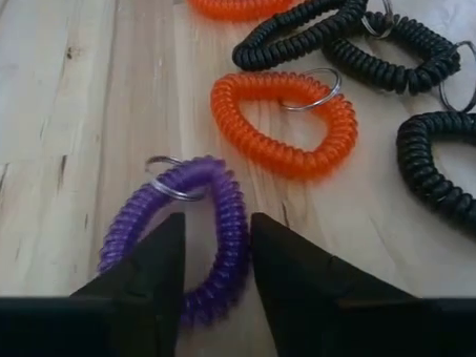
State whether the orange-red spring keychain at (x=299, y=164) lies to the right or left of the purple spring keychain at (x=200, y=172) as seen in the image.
Right.
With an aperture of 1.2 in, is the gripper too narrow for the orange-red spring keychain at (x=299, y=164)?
Yes.
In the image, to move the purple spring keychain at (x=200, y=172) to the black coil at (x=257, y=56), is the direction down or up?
Up.
